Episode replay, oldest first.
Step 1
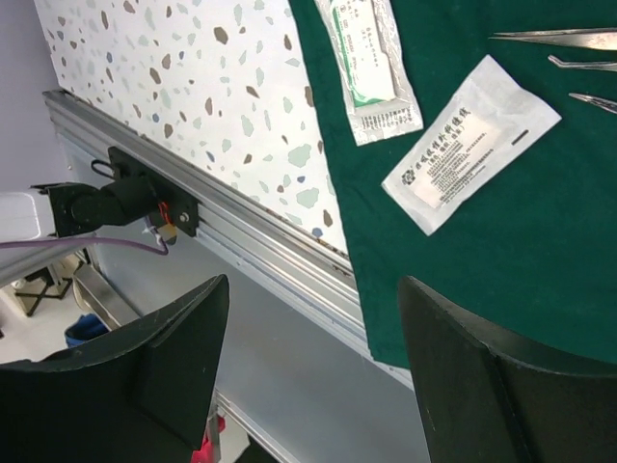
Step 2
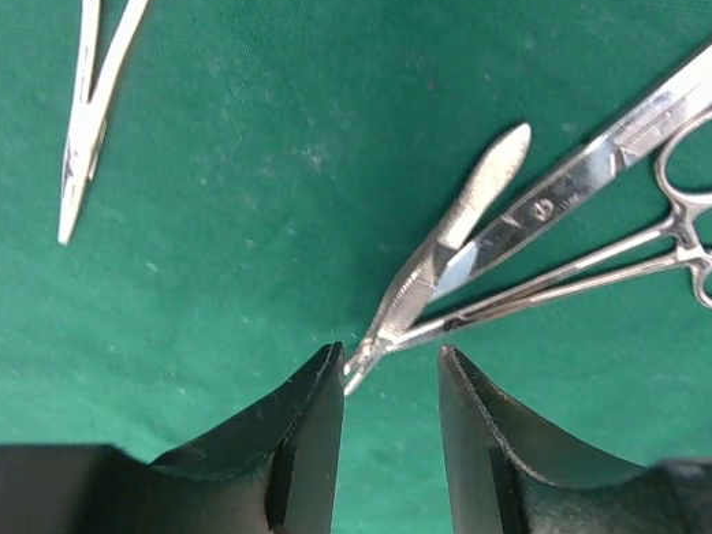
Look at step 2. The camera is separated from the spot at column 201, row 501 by 45 mm.
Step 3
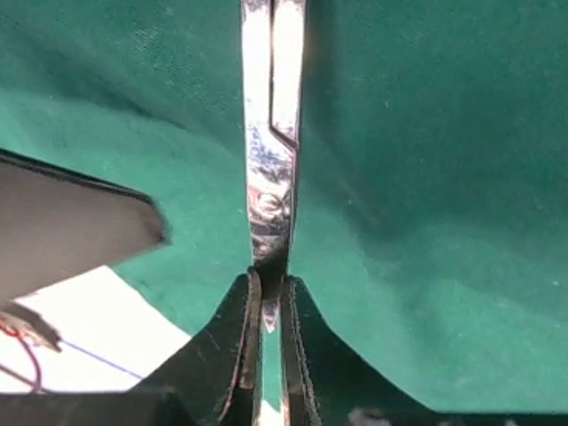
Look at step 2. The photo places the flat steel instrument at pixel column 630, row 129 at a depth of 101 mm.
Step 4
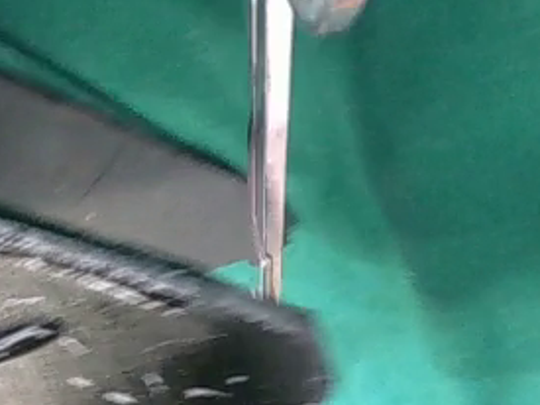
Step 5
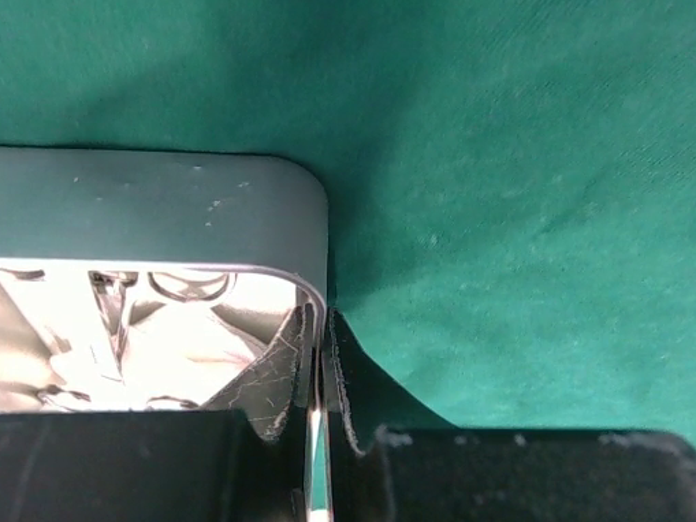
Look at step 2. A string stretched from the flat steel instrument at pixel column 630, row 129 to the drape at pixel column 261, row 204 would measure 79 mm.
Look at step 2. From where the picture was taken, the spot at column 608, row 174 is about 108 mm away.
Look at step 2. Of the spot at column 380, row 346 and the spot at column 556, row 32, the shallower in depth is the spot at column 556, row 32.
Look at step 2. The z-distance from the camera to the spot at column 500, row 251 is 126 mm.
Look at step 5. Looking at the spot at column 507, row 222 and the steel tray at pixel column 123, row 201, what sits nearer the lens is the steel tray at pixel column 123, row 201.
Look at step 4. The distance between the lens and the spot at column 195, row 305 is 86 mm.
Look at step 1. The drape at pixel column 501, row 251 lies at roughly 288 mm from the camera.
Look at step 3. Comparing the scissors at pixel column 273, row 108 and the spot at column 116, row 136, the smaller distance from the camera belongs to the scissors at pixel column 273, row 108.
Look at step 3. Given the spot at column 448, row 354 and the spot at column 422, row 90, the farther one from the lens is the spot at column 448, row 354.
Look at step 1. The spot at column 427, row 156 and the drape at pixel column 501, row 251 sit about 92 mm from each other.
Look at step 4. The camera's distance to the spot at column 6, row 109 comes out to 141 mm.
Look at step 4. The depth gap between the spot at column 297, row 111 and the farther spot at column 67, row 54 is 22 mm.
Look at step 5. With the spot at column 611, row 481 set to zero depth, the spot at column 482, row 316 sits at 125 mm.
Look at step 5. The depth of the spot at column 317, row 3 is 80 mm.
